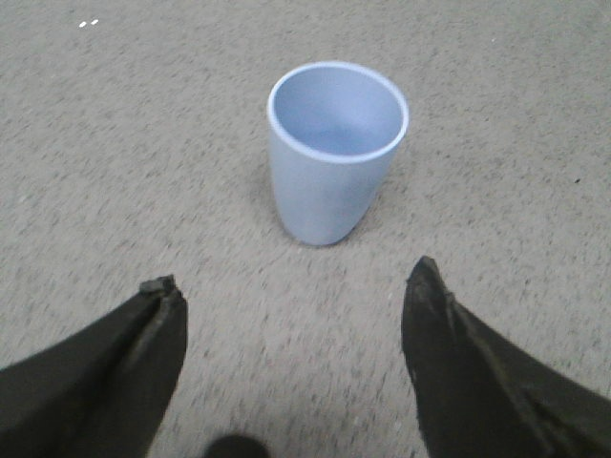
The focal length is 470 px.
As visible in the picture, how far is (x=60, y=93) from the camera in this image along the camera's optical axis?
1.316 feet

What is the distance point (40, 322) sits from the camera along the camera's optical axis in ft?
0.932

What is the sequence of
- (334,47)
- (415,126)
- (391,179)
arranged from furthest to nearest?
(334,47), (415,126), (391,179)

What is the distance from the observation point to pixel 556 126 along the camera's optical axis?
42.6cm

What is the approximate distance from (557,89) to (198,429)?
1.424 feet

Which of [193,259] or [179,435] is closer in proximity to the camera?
[179,435]

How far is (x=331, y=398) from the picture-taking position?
0.890 ft

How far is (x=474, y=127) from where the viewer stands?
417mm

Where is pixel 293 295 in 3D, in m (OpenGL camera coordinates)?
(-0.008, -0.058, -0.308)

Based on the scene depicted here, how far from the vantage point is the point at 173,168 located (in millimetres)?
362

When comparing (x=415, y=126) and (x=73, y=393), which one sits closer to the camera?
(x=73, y=393)

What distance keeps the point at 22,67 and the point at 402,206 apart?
1.152 ft

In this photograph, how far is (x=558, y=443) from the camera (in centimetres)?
6.4

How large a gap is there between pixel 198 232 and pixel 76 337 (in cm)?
25.3

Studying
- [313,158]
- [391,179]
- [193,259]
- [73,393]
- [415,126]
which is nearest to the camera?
[73,393]

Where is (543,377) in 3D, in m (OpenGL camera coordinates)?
(0.038, -0.027, -0.075)

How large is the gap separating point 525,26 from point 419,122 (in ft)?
0.712

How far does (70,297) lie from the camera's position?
0.295 metres

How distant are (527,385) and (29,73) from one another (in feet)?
1.509

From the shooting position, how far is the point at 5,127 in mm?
373

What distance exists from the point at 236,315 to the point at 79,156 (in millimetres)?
181

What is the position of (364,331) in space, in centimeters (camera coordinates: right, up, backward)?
(3.7, -7.8, -29.6)

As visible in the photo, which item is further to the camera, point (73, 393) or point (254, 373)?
point (254, 373)
